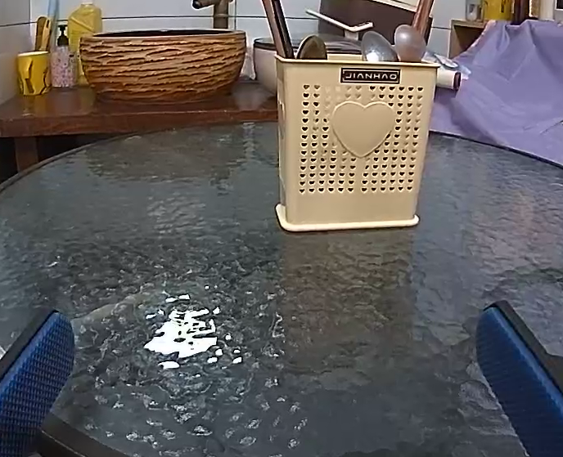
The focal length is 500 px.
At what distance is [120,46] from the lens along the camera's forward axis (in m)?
0.92

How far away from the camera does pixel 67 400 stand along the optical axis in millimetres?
251

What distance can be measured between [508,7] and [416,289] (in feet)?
4.19

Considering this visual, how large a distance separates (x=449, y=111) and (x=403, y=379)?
832mm

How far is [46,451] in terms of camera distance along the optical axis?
22.5 cm

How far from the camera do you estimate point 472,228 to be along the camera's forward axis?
478 mm

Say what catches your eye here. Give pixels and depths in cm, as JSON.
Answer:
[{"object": "cream utensil holder", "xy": [352, 150], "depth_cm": 43.6}]

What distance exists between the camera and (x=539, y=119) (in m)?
0.94

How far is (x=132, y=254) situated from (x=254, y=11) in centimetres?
112.1

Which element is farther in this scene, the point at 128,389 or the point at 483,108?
the point at 483,108

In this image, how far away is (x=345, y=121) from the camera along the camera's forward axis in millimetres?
423

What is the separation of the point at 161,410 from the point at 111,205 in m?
0.31

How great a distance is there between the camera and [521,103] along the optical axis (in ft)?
3.29

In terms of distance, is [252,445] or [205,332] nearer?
[252,445]

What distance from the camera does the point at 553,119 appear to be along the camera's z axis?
922mm

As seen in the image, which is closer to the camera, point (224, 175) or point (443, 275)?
point (443, 275)

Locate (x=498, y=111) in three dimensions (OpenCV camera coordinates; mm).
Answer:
(456, -234, 960)

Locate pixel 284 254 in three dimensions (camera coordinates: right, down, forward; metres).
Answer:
(0.002, 0.022, 0.424)
